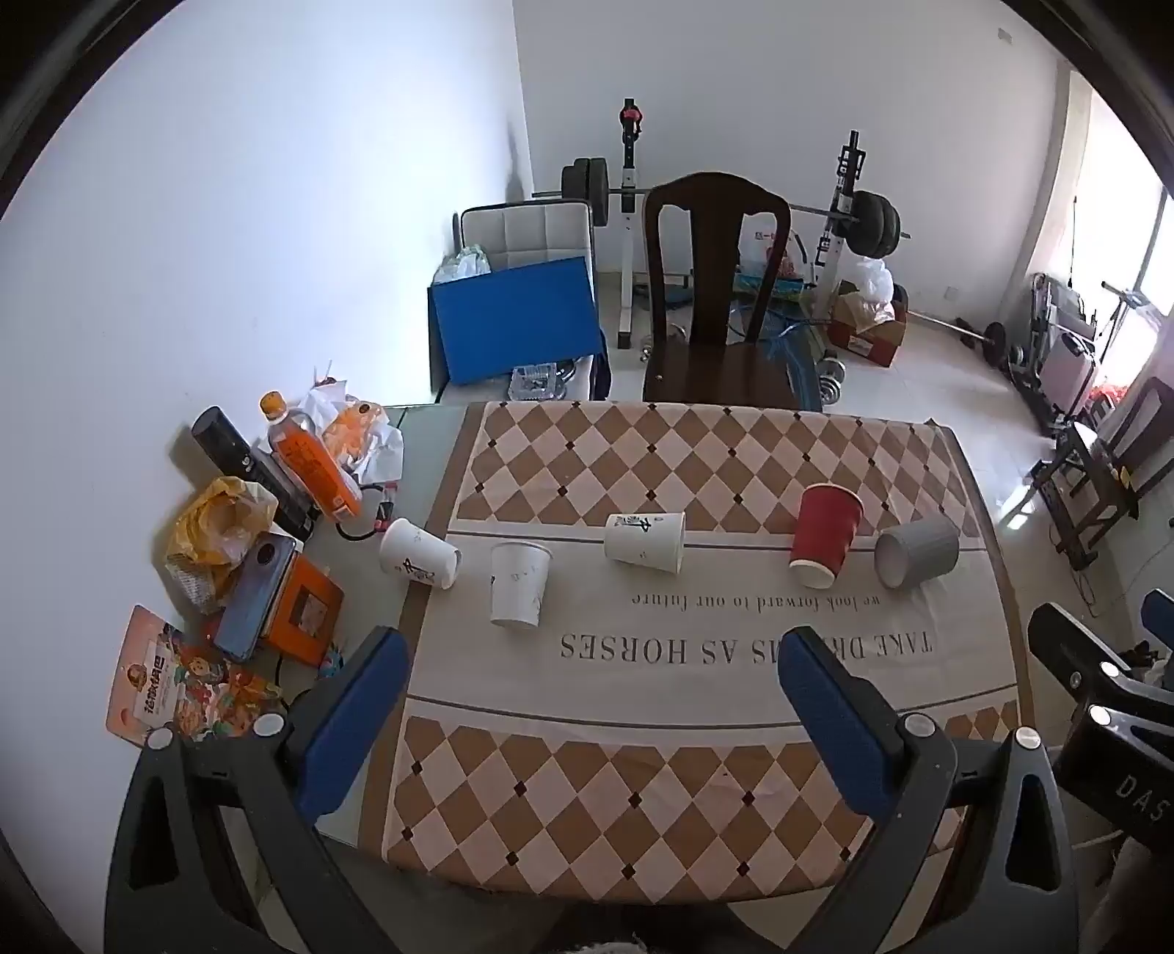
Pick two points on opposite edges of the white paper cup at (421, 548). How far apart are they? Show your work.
True span ≈ 6.2 cm
Opposite edges: (413, 580), (426, 531)
Span in pixels = √((426 − 413)² + (580 − 531)²) = 51 px
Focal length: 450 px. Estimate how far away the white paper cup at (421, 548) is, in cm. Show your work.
Depth = focal length × true span ÷ span in pixels = 450 × 6.2 ÷ 51 = 54.7 cm
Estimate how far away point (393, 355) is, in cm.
94.7
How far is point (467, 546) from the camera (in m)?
0.59
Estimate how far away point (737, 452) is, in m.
0.65
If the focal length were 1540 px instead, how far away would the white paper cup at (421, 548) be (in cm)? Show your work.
Depth = focal length × true span ÷ span in pixels = 1540 × 6.2 ÷ 51 = 187.2 cm
